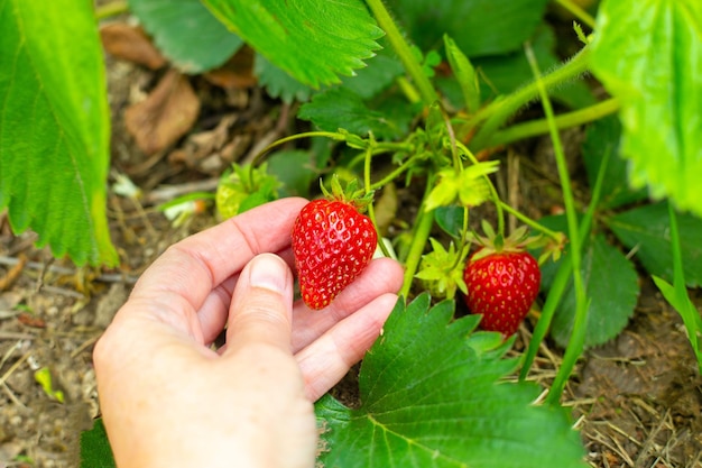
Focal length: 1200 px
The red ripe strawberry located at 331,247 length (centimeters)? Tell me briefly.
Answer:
Maybe 4.0cm.
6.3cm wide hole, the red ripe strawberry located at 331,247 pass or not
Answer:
yes
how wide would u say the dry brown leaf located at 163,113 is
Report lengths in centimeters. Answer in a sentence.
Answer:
That'd be about 2.3cm.
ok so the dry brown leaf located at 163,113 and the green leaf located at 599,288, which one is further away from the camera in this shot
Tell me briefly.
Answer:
The dry brown leaf.
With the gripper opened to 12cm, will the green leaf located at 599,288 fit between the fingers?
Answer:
yes
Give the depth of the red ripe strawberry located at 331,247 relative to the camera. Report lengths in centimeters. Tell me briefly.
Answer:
Depth: 38.0cm.
